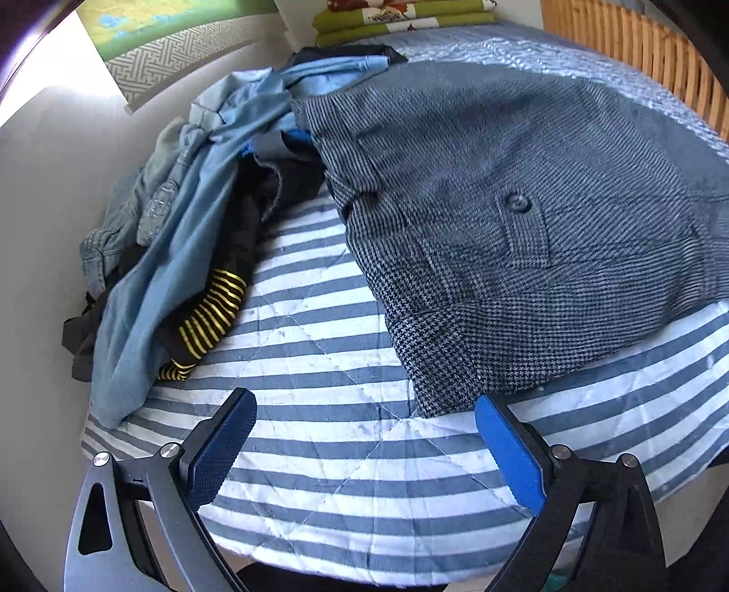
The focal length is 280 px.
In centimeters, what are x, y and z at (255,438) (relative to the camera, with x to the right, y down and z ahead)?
(-7.2, 8.7, 15.7)

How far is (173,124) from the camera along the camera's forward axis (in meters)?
0.27

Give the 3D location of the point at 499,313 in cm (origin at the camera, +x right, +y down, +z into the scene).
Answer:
(6.9, 0.4, 13.2)

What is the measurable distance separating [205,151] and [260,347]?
9.91 inches

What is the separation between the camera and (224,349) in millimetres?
199

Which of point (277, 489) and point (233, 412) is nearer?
point (233, 412)

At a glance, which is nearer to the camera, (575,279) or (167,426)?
(575,279)

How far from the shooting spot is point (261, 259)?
22.9 centimetres

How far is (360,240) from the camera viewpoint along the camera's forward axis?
165 mm

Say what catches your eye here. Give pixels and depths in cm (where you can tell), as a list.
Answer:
- blue-and-white striped quilted bed (318,455): 14.2 cm
- grey houndstooth woven trousers (523,218)

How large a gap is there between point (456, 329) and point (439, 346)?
0.01m

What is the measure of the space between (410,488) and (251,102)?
43.4 centimetres

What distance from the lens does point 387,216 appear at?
0.17m

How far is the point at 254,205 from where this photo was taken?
23.4 centimetres

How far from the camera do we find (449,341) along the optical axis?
0.425ft

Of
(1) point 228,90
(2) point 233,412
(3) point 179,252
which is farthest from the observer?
(1) point 228,90

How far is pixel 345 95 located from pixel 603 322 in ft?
0.80

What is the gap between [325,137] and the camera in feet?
0.60
